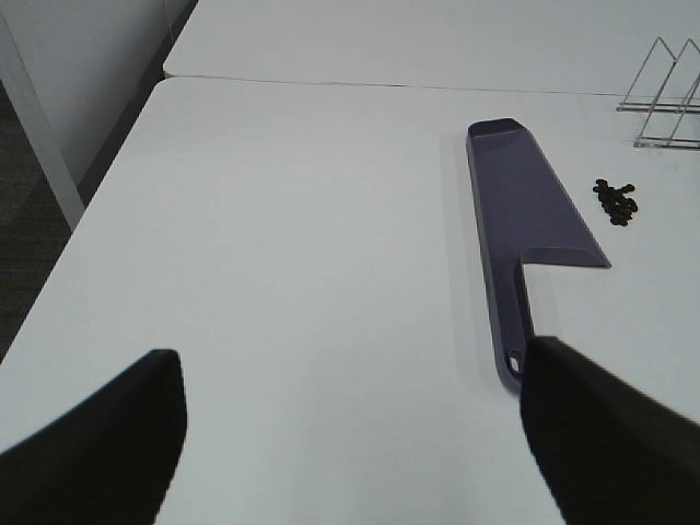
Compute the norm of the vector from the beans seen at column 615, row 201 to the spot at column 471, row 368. 26.3 centimeters
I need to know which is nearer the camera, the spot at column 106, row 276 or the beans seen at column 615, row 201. the spot at column 106, row 276
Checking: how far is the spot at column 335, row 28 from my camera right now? 80.7 centimeters
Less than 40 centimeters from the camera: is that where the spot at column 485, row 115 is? no
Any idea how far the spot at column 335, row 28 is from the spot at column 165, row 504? 67.1 centimeters
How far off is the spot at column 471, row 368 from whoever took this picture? 42.8 centimeters
